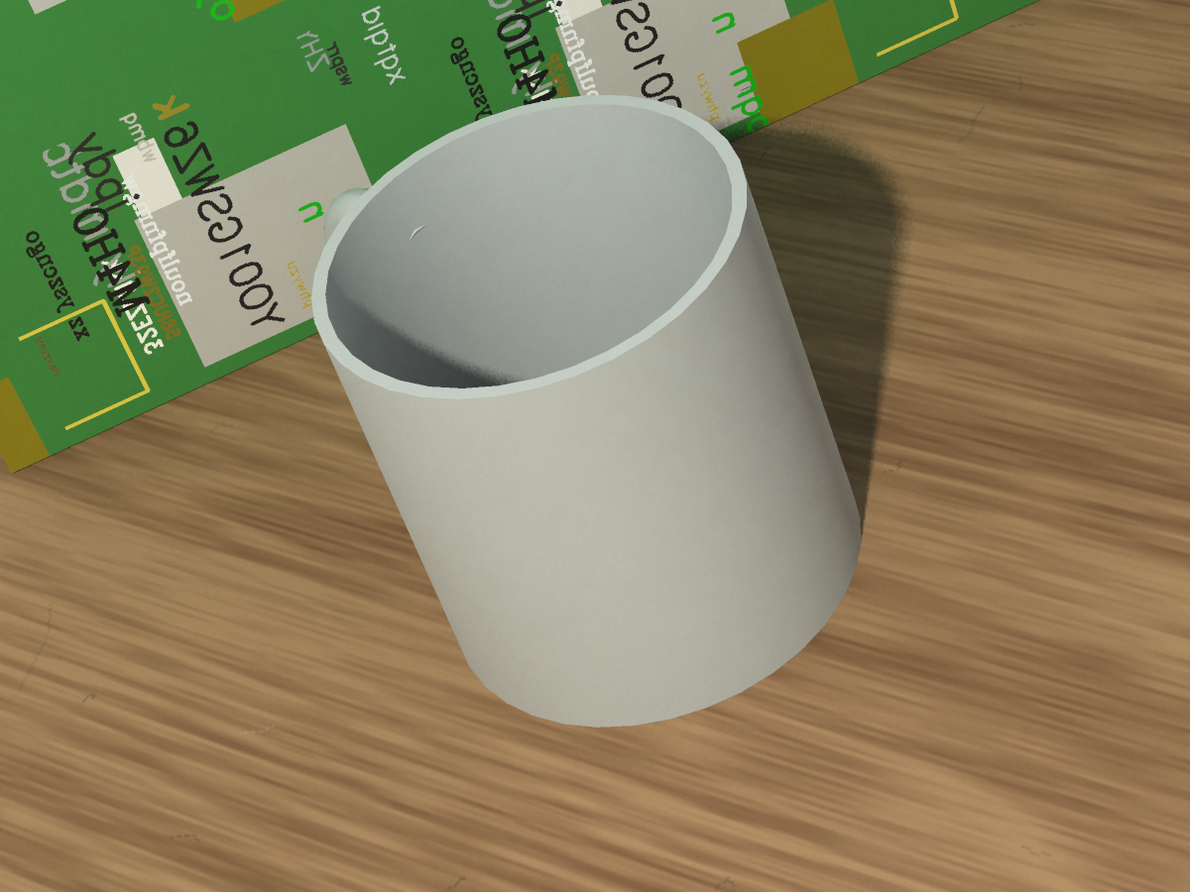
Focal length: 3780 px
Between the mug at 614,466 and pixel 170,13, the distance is 18.0 centimeters.
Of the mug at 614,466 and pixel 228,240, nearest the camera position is the mug at 614,466.
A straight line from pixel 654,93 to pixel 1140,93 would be 11.5 centimeters long.
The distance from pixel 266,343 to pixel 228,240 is 3.2 centimeters.
